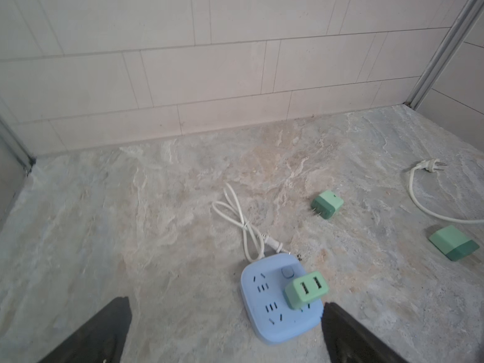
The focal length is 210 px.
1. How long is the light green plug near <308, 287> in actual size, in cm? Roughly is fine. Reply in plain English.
close to 5 centimetres
